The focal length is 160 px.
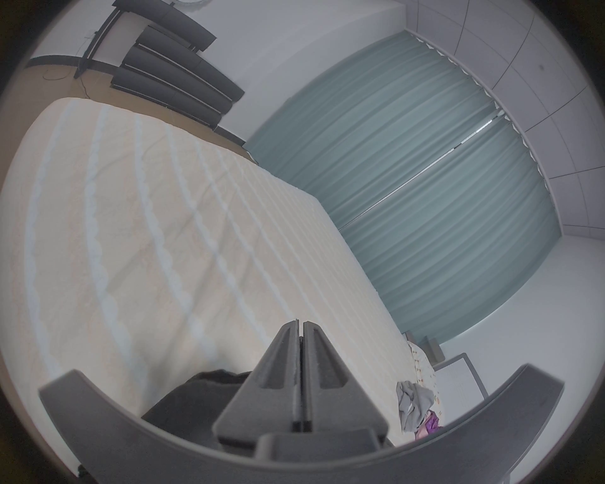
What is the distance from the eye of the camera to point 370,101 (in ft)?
4.255

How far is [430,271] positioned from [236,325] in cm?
175.3

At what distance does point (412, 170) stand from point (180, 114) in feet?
7.826

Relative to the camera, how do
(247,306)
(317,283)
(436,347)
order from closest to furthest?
(247,306) → (317,283) → (436,347)

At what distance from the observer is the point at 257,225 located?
369 millimetres

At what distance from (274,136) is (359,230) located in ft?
5.101

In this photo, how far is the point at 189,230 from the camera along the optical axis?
0.209 metres

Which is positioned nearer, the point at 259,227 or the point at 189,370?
the point at 189,370

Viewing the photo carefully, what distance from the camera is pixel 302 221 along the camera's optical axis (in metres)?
0.655

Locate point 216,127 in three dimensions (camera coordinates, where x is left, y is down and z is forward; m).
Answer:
(1.050, -1.416, 1.622)

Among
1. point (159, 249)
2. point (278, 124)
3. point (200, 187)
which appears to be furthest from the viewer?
point (278, 124)

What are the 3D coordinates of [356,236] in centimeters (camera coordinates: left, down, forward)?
(-52.6, -6.0, 153.2)

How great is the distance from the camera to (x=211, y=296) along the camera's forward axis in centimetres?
18.5

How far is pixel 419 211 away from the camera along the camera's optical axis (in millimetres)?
1309

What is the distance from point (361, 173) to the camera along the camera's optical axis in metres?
1.485

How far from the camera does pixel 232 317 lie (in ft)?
0.631

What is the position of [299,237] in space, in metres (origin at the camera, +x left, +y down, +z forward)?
(0.009, -0.016, 0.527)

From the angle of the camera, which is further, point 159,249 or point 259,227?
point 259,227

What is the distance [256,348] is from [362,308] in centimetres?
56.6

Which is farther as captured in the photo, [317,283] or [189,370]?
[317,283]

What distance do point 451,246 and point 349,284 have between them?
1.344 m

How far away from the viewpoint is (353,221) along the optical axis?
1538 millimetres

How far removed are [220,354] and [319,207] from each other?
116.4 centimetres
